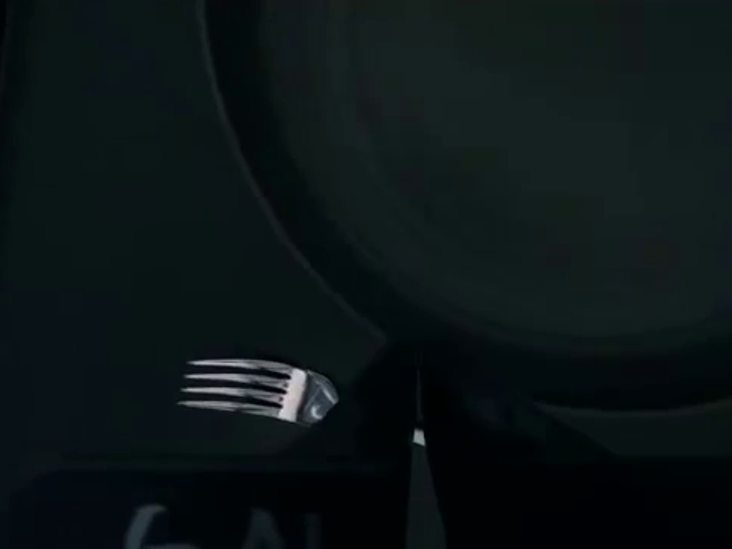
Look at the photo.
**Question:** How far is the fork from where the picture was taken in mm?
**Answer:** about 193 mm

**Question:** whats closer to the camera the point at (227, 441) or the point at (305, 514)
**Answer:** the point at (305, 514)

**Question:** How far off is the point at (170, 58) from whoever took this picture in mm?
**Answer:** about 176 mm

